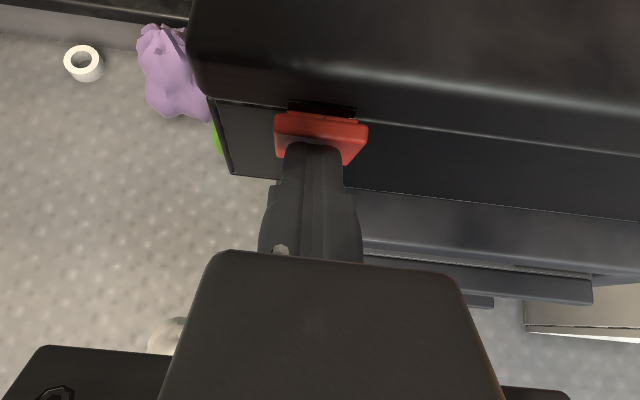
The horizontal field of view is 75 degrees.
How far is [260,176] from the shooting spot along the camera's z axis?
274 millimetres

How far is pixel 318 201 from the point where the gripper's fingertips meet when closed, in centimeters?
4.5

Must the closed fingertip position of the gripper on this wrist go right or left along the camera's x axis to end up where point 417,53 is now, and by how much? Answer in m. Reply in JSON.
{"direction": "right", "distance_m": 0.038}

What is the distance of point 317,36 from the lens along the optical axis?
0.148 metres

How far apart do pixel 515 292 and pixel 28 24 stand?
4.353 feet

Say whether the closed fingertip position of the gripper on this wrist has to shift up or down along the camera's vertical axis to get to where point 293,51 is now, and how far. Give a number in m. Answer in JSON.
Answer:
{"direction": "up", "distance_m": 0.037}

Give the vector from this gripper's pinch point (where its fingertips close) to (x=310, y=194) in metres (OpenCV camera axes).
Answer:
(0.000, 0.013, -0.039)

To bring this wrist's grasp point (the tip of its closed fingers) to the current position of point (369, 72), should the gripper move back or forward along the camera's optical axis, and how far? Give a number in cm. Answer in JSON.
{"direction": "back", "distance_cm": 1.9}

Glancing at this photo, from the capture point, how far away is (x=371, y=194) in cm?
28.2

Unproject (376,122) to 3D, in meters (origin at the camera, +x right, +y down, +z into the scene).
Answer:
(0.025, -0.035, 0.186)

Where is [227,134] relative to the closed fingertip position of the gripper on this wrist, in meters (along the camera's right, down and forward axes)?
(-0.044, -0.018, 0.045)

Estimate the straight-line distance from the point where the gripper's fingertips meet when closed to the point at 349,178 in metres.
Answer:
0.094

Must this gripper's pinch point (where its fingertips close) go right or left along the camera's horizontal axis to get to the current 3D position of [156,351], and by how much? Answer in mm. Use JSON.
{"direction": "left", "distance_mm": 277}

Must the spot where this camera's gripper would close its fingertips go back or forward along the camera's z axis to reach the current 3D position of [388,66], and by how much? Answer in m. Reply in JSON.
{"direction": "back", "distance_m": 0.019}

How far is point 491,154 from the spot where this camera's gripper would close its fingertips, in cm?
9.7

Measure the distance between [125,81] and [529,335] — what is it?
4.180 ft

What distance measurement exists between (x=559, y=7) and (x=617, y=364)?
4.075ft

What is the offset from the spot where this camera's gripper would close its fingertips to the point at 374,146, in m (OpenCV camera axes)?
(0.031, -0.012, 0.042)

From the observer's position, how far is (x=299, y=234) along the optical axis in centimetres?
10.9

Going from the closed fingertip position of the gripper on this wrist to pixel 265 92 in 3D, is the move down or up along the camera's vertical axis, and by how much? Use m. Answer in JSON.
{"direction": "up", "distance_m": 0.027}
